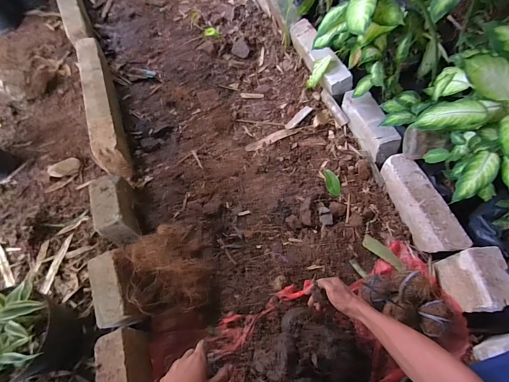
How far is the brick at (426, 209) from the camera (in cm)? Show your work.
Opposite edges: (388, 158), (451, 252)
Real size ≈ 32.7 cm
Apparent size = √((451 - 388)² + (252 - 158)²) = 113 px
Focal length ≈ 290 px
Distance = focal length · real size / apparent size = 290 · 32.7 / 113 = 83.9 cm
